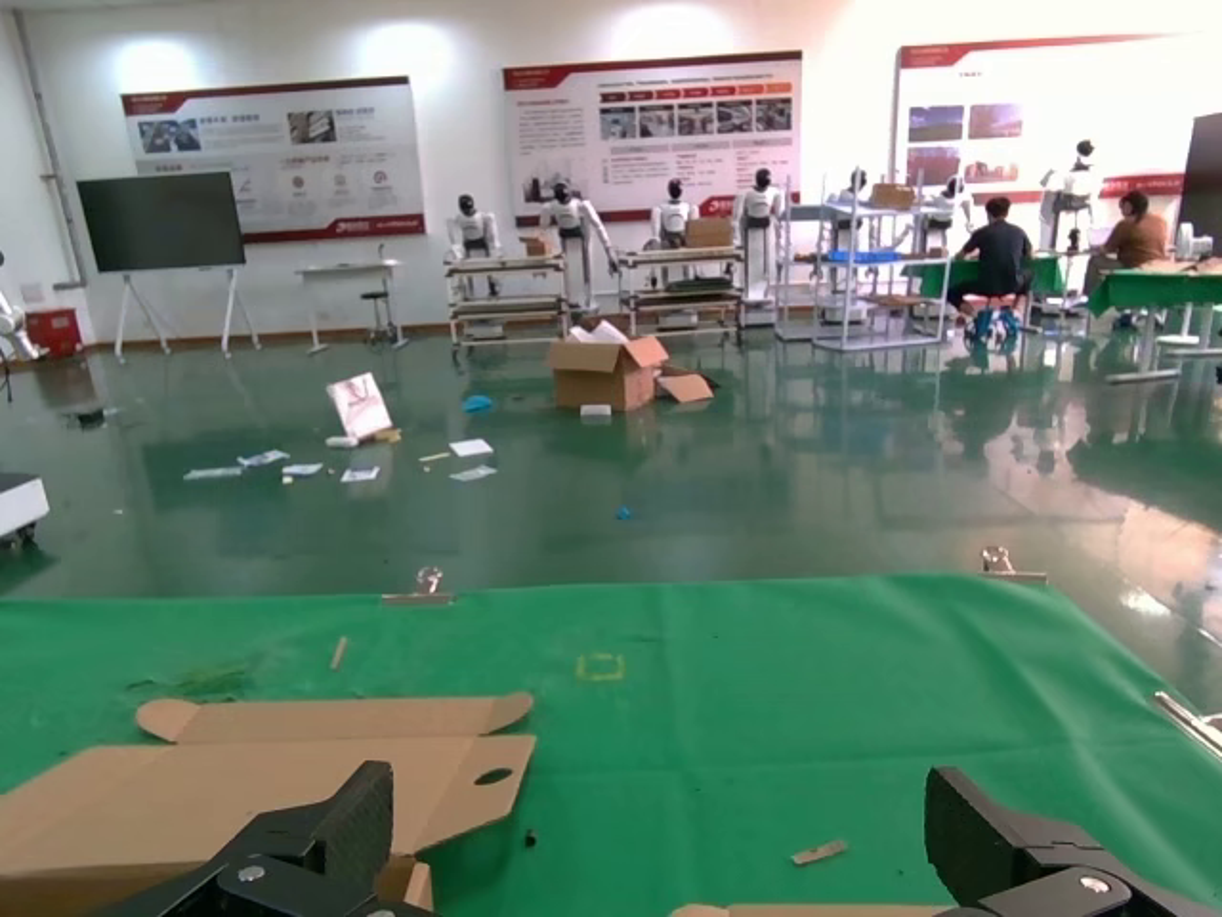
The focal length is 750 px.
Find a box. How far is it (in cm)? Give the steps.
Location: (596, 373)
Edge pixels: (555, 377), (654, 372)
Span in pixels = √((654 − 555)² + (377 − 372)²) = 99 px
Real span ≈ 58.4 cm
Depth = focal length × real span ÷ span in pixels = 750 × 58.4 ÷ 99 = 442.4 cm
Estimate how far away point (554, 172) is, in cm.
634.2
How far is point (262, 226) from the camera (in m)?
6.27
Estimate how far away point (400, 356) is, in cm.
624.9
